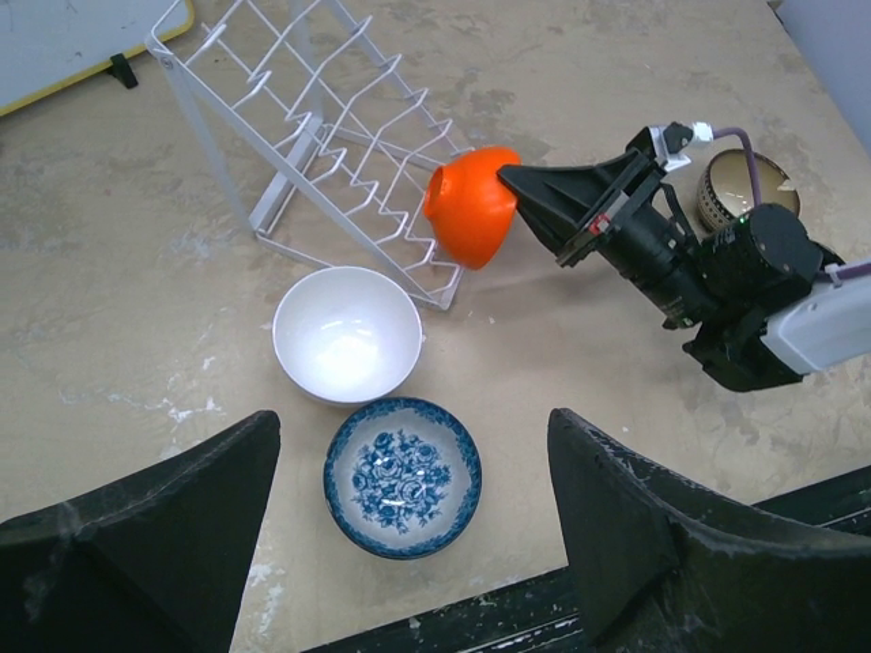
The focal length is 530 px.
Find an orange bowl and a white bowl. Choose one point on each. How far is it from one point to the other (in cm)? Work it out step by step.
Orange bowl: pixel (470, 207), depth ≈ 43.0 cm
White bowl: pixel (346, 325), depth ≈ 46.5 cm
Offset across the image ≈ 14.3 cm
Depth offset = 46.5 − 43.0 = 3.5 cm
Distance = √(offset across the image² + depth offset²) = √(14.3² + 3.5²) = 14.7 cm
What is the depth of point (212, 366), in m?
0.46
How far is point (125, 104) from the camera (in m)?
0.54
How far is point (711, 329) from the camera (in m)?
0.43
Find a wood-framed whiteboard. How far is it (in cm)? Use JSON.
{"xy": [56, 41], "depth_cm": 49.8}
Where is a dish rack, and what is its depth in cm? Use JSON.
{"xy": [336, 146], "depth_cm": 57.2}
